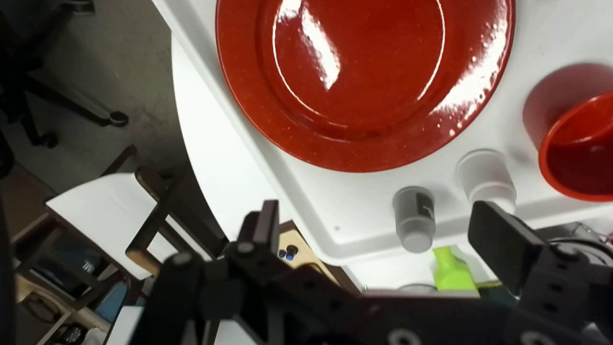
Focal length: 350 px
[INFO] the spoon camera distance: not in this picture
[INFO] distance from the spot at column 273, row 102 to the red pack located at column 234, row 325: can't see any red pack
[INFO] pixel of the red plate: column 365, row 86
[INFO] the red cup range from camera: 316 mm
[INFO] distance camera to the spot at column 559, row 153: 313 mm
